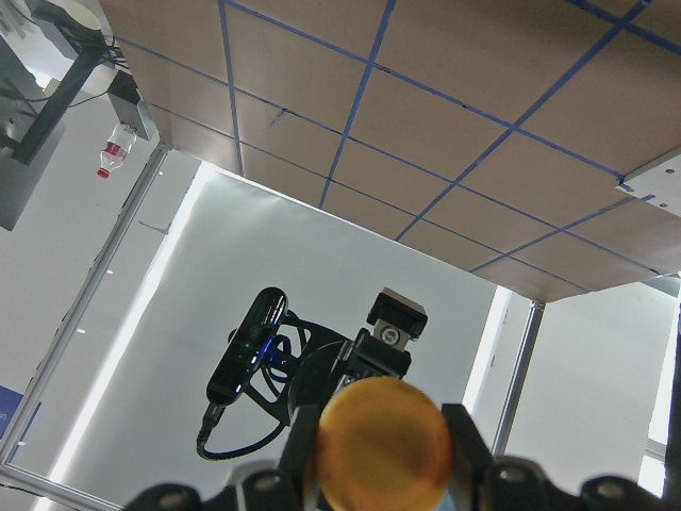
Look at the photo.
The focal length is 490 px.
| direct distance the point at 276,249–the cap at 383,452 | 92.0 inches |
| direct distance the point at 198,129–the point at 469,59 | 30.3 inches |
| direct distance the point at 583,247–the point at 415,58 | 23.6 inches |
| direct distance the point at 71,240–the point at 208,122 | 62.2 inches |
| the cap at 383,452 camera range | 5.2 inches |
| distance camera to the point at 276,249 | 96.2 inches |
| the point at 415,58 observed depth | 27.5 inches |
